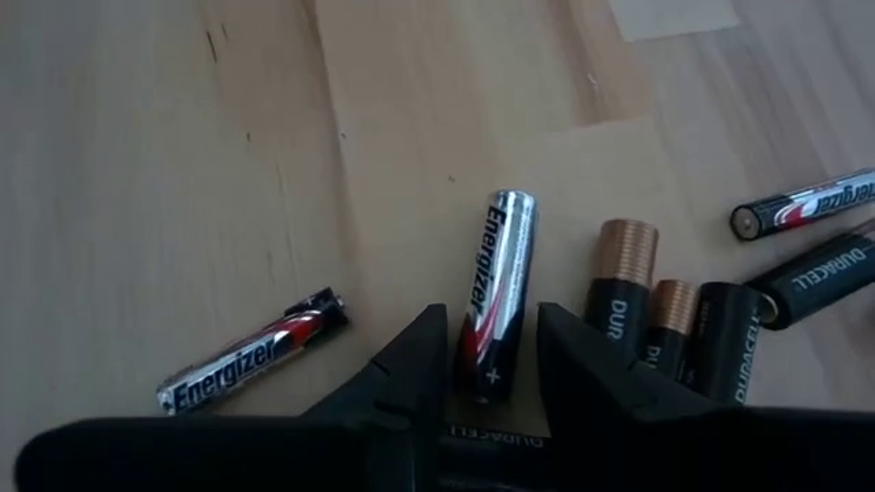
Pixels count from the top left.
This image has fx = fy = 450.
### Gripper's leading side when heading for the slim battery at (x=785, y=211), camera view: left or right?
A. right B. left
A. right

### Judging by the camera image, is 'the gripper is not to the right of the slim battery at (x=785, y=211)' false or true?
A. false B. true
B. true

